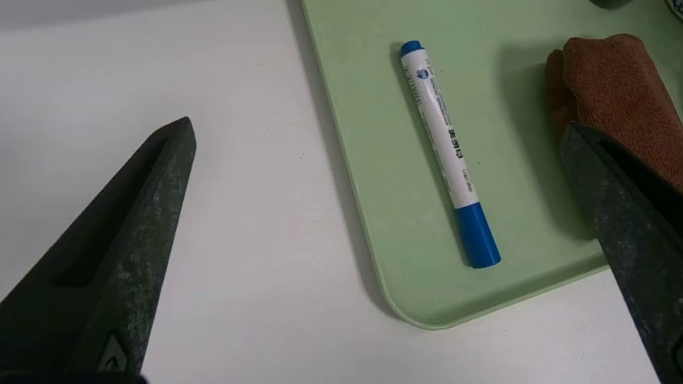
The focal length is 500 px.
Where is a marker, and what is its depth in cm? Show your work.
Location: (448, 148)
Opposite edges: (405, 43), (487, 267)
Apparent size = √((487 − 405)² + (267 − 43)²) = 239 px
Real size ≈ 14.4 cm
Distance from the camera = focal length × real size ÷ apparent size = 500 × 14.4 ÷ 239 = 30.1 cm
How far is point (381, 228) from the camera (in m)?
0.29
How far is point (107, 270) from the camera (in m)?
0.08
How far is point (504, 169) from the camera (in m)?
0.32
